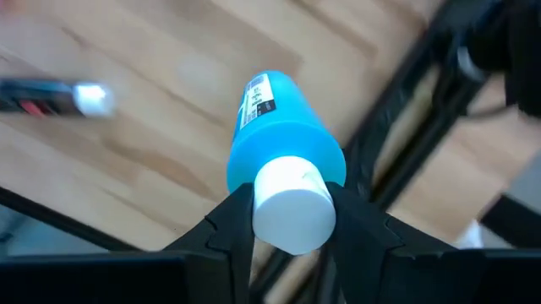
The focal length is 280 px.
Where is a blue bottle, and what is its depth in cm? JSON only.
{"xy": [286, 157], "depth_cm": 10.1}
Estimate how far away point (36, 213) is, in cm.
30.3
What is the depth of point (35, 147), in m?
0.28
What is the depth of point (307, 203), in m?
0.09
